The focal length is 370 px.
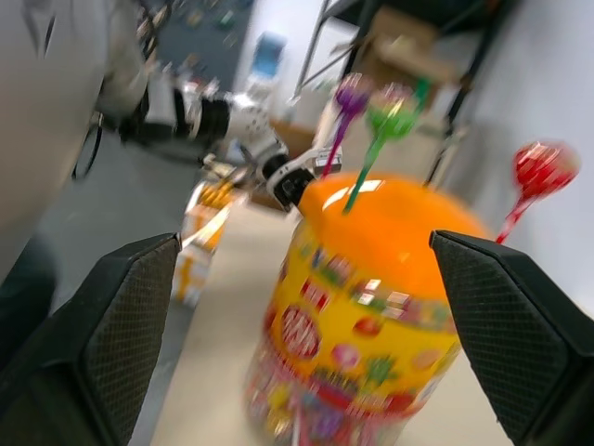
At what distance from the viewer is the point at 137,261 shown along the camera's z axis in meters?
0.08

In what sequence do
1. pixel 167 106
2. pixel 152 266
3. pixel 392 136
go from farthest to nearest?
pixel 167 106
pixel 392 136
pixel 152 266

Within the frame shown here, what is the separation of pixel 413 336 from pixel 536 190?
4.18 inches

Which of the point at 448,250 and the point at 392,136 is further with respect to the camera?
the point at 392,136

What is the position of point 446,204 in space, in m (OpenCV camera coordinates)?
(0.113, -0.013, 0.267)

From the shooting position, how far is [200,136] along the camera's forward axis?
1.399 ft

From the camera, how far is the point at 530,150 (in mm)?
196

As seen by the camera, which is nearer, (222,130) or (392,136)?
(392,136)

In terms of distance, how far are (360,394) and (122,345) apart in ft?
0.68

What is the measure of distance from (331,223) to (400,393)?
0.393ft

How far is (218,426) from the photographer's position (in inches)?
12.33

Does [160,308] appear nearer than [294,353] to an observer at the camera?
Yes

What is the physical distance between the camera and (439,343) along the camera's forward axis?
0.22 metres

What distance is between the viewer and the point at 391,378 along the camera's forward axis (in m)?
0.23

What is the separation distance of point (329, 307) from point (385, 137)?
0.352ft

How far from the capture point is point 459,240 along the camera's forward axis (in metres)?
0.09

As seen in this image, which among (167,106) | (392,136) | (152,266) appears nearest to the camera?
(152,266)

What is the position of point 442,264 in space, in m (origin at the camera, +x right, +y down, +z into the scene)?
(0.041, 0.011, 0.100)

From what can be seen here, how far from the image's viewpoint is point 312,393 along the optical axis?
0.824 feet

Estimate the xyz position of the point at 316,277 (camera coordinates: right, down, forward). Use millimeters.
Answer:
(15, 35, 234)

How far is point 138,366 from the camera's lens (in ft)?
0.24

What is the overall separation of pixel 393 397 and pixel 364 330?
0.183 ft

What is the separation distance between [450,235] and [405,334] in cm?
13.8
